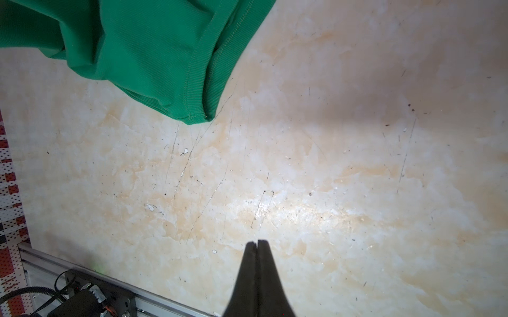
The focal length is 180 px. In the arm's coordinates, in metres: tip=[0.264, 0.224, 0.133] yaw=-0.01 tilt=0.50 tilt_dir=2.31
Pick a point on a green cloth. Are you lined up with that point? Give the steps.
Green cloth: pixel (166, 49)
Going straight down, the gripper lands at: (291, 189)
Offset right in the image ≈ -0.140 m
Offset up in the image ≈ 0.153 m
Image right, in the arm's axes = (cos(yaw), sin(yaw)) = (cos(-0.01), sin(-0.01)) = (1.000, -0.010)
Image up, in the arm's axes = (-sin(yaw), cos(yaw)) = (0.010, 1.000)
Move = offset right * image right + offset up * image up = -0.140 * (1.000, -0.010) + 0.153 * (0.010, 1.000) = (-0.138, 0.154) m
Target = tip + move = (0.264, 0.224) + (-0.138, 0.154) = (0.126, 0.378) m
Distance to move = sqrt((-0.138)^2 + 0.154^2) = 0.207 m
Lined up (within 0.02 m)? 0.207 >= 0.02, so no
